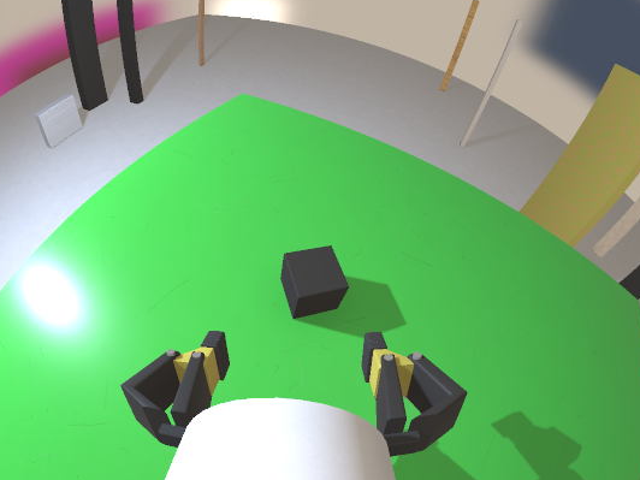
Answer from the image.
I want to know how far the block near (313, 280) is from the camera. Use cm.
25.7 centimetres

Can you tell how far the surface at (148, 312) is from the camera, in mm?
252 millimetres

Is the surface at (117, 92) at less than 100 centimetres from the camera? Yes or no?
no

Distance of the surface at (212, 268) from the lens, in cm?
29.9 centimetres

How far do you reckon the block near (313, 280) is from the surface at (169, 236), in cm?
18.6 centimetres

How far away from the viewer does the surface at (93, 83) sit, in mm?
1426 millimetres

